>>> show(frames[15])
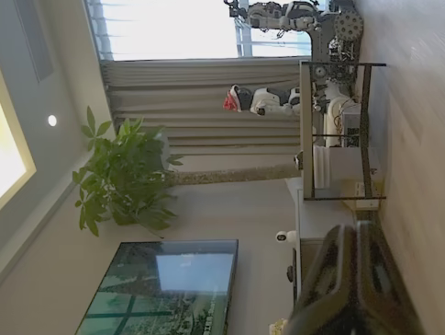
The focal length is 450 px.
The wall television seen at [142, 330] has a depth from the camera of 2.89 meters.
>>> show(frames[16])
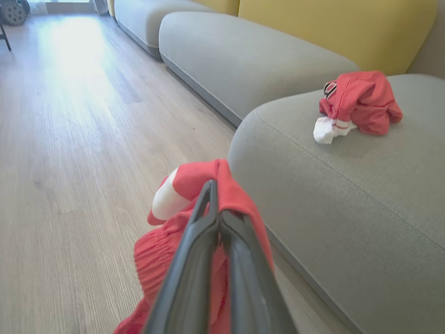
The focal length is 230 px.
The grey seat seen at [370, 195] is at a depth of 0.36 meters.
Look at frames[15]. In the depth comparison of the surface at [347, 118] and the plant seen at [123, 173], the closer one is the surface at [347, 118].
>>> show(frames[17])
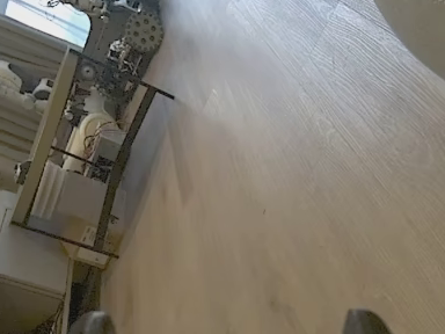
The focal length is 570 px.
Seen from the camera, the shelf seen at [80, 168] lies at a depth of 2.84 meters.
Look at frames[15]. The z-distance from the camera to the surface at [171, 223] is 3.70 meters.
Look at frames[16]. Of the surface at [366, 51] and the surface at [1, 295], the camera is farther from the surface at [366, 51].
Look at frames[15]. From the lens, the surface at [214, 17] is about 4.10 meters away.
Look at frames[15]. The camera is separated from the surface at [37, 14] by 4.16 meters.
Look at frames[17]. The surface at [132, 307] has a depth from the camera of 2.03 meters.
